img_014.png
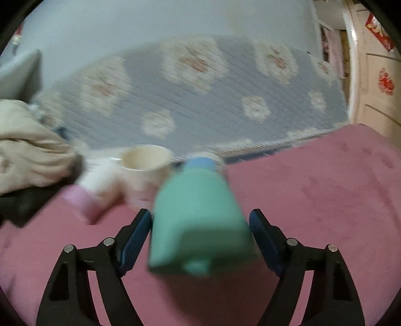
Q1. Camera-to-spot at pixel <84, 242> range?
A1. 176 millimeters.

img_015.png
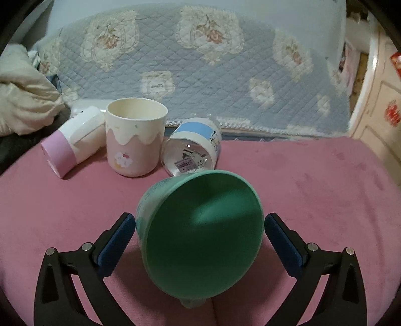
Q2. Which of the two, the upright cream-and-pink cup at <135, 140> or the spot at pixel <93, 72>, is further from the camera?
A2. Farther: the spot at pixel <93, 72>

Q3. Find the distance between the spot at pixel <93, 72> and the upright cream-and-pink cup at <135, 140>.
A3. ~356 millimeters

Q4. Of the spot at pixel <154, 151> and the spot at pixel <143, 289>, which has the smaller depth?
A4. That's the spot at pixel <143, 289>.

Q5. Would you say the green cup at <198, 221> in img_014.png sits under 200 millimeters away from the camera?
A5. yes

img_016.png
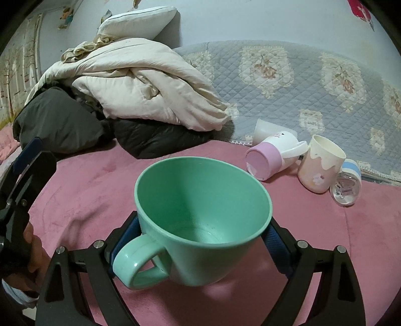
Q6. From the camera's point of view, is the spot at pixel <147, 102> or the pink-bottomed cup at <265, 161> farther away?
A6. The spot at pixel <147, 102> is deeper.

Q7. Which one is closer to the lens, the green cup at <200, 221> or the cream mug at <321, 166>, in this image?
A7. The green cup is in front.

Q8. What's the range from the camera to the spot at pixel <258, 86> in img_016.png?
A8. It's 438 millimeters away.

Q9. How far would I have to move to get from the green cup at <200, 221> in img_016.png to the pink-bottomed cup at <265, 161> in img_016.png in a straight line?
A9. About 158 millimeters, straight-line.

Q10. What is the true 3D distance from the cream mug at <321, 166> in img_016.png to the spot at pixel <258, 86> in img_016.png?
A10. Close to 355 millimeters.

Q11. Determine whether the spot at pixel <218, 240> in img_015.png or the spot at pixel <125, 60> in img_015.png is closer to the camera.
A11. Looks like the spot at pixel <218, 240> in img_015.png.

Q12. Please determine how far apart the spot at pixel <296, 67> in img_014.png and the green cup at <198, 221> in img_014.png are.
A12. It comes to 624 millimeters.

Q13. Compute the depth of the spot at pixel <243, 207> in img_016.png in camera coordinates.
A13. Around 125 millimeters.

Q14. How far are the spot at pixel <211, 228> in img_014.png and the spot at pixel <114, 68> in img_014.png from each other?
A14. roughly 510 millimeters

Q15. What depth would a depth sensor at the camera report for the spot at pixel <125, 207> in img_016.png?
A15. About 218 millimeters from the camera.

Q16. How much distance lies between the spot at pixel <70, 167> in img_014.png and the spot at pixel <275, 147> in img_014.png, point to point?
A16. Around 591 millimeters, point to point.

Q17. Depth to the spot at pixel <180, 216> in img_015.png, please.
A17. 126 millimeters, roughly.

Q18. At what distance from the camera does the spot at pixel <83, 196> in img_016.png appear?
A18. Looks like 236 millimeters.

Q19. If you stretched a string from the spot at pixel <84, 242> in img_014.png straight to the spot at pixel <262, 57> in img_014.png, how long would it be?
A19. ~660 millimeters

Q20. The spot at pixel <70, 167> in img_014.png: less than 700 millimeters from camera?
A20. yes

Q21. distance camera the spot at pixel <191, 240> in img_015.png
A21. 123 millimeters from the camera.

